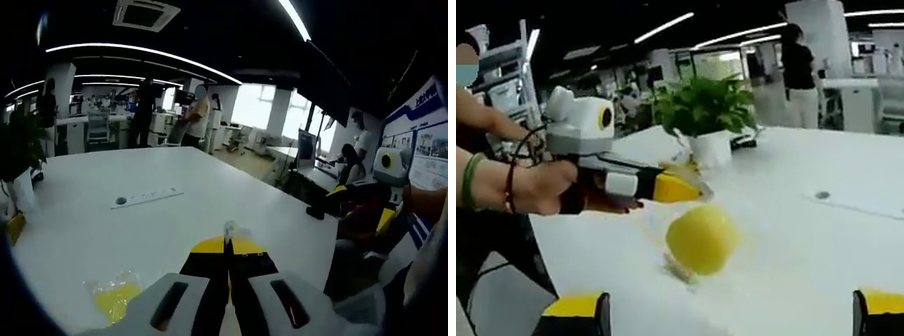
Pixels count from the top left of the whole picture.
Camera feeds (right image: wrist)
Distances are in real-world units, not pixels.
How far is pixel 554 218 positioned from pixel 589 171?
0.711m

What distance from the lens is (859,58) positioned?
4485 millimetres

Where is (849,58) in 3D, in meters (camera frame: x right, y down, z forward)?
(3.595, -2.476, 4.673)

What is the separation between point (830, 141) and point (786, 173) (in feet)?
1.123

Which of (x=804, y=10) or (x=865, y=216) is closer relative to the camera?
(x=865, y=216)

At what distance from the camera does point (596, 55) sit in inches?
225.02

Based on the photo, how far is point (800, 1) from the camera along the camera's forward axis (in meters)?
4.612

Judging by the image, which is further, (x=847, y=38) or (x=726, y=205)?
(x=847, y=38)

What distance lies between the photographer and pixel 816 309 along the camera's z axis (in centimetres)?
30.7

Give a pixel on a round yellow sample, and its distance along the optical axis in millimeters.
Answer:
(701, 240), 279 millimeters

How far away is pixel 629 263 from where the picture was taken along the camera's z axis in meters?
0.539

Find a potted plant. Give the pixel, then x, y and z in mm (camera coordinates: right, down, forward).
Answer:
[705, 119], at (78, -159, 857)

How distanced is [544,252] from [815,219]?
2.305 ft

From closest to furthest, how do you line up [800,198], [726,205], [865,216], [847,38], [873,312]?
[873,312]
[865,216]
[800,198]
[726,205]
[847,38]

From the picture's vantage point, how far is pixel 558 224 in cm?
81.7

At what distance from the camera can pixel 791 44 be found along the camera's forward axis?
2.664m

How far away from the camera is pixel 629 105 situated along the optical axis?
19.972 feet

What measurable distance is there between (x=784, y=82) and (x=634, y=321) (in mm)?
3157

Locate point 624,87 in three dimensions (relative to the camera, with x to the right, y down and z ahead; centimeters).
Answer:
(-133.7, -186.5, 599.8)
